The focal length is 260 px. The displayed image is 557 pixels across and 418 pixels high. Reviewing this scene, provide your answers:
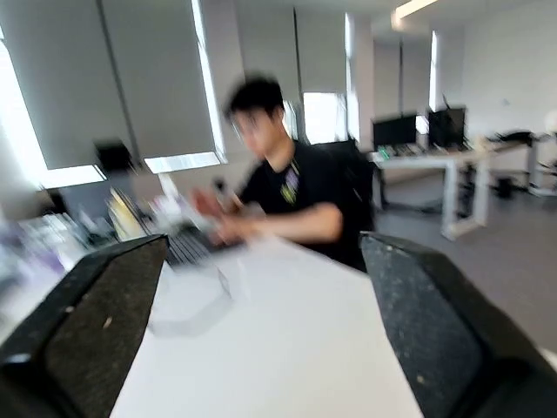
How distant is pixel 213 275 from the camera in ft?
2.054

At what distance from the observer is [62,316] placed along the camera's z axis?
5.5 cm

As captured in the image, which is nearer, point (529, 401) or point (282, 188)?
point (529, 401)

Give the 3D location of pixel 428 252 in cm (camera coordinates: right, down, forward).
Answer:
(4.2, 0.7, 7.0)

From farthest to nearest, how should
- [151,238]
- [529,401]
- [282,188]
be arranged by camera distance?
1. [282,188]
2. [151,238]
3. [529,401]

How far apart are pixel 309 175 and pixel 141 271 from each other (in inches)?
34.13

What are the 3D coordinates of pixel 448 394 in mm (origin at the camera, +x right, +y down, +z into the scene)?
(37, 36, 55)

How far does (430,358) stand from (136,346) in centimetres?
7.9

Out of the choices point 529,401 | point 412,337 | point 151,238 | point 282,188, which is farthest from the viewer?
point 282,188

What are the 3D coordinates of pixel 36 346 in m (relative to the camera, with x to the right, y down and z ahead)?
(-0.044, 0.023, 0.049)

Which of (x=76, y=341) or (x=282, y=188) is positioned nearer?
(x=76, y=341)

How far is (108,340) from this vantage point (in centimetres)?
6.6

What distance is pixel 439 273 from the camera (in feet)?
0.208

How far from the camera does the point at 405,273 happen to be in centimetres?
7.1

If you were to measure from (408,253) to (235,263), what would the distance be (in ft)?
2.065

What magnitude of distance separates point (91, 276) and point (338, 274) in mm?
541

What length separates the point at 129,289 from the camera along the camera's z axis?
7.6 cm

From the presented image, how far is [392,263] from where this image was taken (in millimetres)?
77

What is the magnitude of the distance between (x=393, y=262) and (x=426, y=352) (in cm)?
2.4

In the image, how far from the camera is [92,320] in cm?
6.2

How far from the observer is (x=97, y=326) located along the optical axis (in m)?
0.063

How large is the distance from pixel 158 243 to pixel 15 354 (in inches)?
1.95
